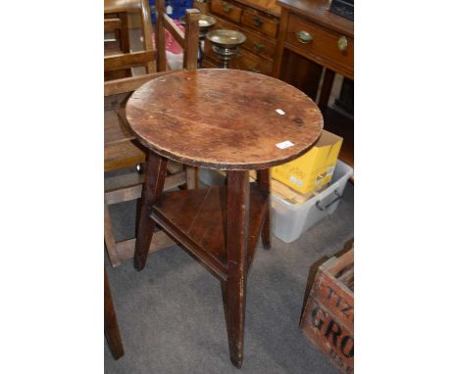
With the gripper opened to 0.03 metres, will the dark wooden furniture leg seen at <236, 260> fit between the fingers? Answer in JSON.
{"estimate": false}

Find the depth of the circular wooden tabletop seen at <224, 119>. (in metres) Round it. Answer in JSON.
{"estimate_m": 1.7}

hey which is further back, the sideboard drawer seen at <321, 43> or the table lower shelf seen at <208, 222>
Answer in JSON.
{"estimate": "sideboard drawer"}

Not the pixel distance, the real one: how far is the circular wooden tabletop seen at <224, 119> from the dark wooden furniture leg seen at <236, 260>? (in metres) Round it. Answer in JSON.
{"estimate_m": 0.4}

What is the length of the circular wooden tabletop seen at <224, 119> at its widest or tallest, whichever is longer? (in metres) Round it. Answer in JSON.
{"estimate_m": 0.5}

